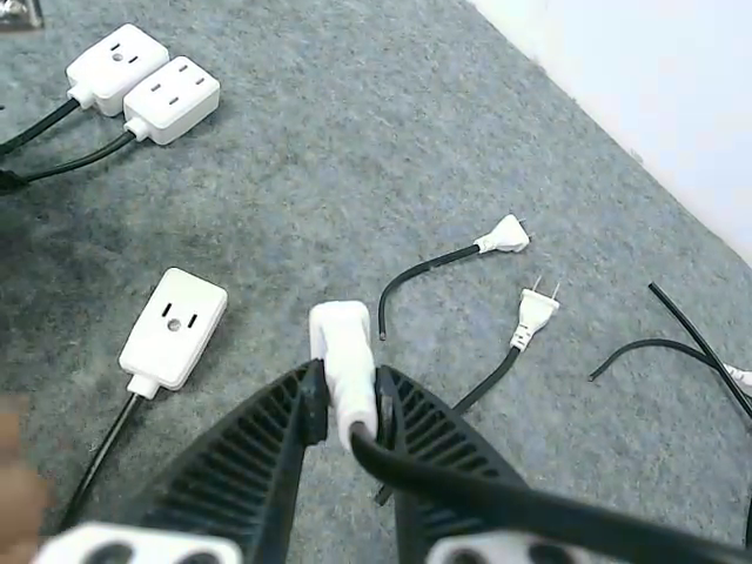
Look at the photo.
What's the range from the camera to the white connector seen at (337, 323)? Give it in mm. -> 139
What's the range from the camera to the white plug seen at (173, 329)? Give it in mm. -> 236
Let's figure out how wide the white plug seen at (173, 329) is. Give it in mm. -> 30
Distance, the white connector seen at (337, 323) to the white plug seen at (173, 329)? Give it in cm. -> 12.8
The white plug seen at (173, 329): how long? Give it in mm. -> 56
